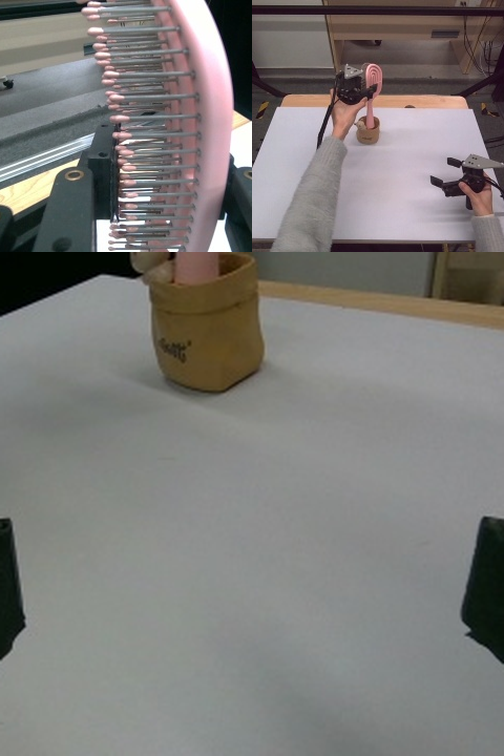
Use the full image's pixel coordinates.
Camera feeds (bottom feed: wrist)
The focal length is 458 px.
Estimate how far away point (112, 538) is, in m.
0.234
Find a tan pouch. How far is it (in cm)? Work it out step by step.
Pixel: (206, 324)
Opposite edges: (151, 330), (260, 318)
Size in pixels = √((260 - 151)² + (330 - 318)²) = 110 px
Real size ≈ 7.7 cm
Distance = focal length · real size / size in pixels = 458 · 7.7 / 110 = 32.1 cm
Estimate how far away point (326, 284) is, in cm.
144.3
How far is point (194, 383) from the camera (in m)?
0.328
